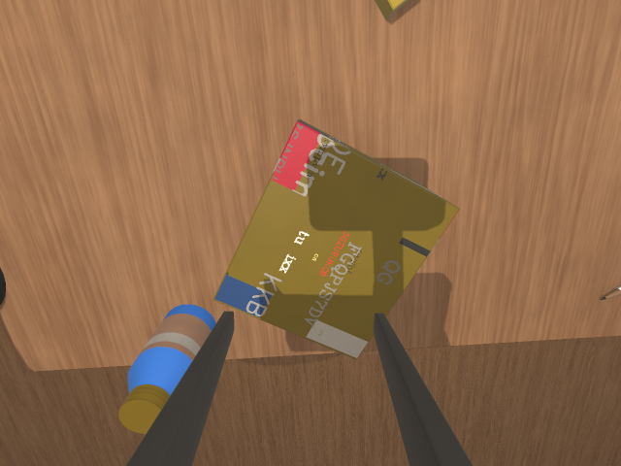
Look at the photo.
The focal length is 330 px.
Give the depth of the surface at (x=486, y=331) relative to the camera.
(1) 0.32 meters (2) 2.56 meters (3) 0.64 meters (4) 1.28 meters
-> 1
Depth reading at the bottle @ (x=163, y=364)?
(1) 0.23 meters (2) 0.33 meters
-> 1
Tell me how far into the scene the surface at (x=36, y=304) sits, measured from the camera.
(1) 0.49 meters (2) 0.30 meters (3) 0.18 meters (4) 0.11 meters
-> 2
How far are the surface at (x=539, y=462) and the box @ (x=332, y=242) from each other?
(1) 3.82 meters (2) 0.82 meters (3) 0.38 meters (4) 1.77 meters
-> 4
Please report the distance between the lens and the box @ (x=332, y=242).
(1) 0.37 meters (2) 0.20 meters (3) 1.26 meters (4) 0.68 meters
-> 2
